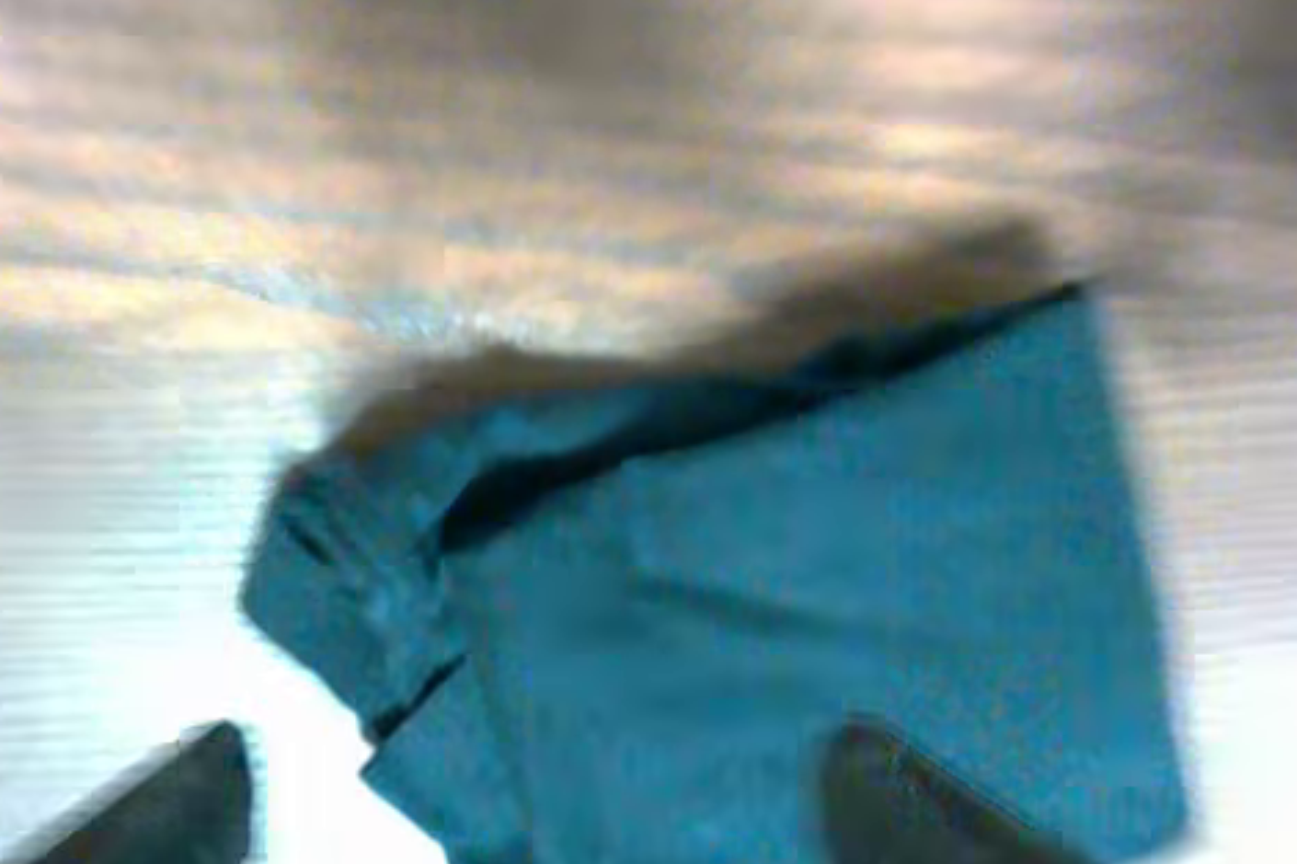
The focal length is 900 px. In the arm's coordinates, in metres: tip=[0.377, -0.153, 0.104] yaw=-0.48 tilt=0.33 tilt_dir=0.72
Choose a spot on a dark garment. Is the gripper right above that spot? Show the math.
Dark garment: pixel (622, 581)
Where the gripper would land: (477, 527)
Error right in the image: about 0.034 m
Error up in the image: about -0.014 m
Image right, in the arm's axes = (cos(yaw), sin(yaw)) = (cos(-0.48), sin(-0.48)) = (0.887, -0.462)
Image up, in the arm's axes = (-sin(yaw), cos(yaw)) = (0.462, 0.887)
Move = error right * image right + error up * image up = 0.034 * (0.887, -0.462) + (-0.014) * (0.462, 0.887) = (0.024, -0.028) m
Goal = tip + move = (0.377, -0.153) + (0.024, -0.028) = (0.401, -0.181) m
Distance to move = sqrt(0.024^2 + (-0.028)^2) = 0.037 m
Lined up (within 0.02 m)? 0.037 >= 0.02, so no
